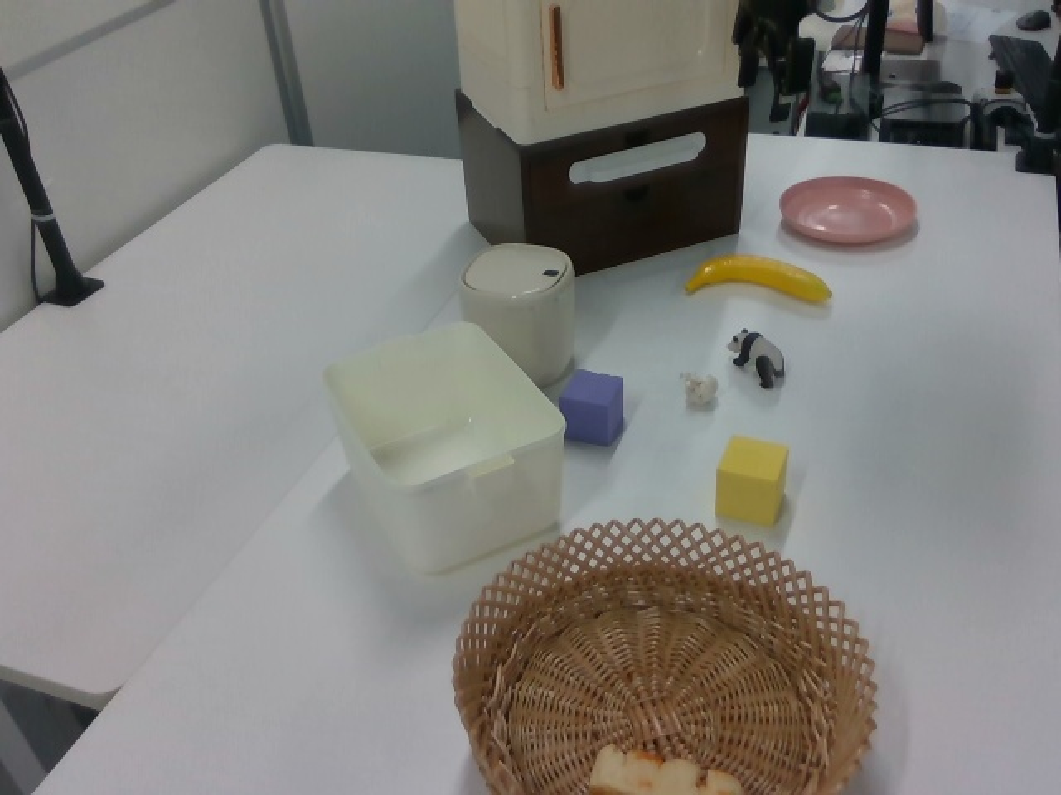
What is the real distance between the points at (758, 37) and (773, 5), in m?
0.072
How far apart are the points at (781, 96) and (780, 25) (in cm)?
7.8
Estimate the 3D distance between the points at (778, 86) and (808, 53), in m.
0.051
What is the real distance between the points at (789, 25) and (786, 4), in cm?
2.6
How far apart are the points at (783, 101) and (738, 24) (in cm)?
12.9
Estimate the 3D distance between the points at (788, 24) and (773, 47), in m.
0.033
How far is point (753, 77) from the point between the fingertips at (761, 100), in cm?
4.4
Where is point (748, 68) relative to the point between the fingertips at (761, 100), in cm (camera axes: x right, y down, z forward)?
-1.3, -4.3, 1.5
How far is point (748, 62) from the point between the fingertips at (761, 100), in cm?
5.2
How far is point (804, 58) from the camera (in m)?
1.119
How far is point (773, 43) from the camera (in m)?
1.148
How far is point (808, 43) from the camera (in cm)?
111.0
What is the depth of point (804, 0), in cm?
110.8
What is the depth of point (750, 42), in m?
1.193
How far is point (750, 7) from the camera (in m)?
1.131
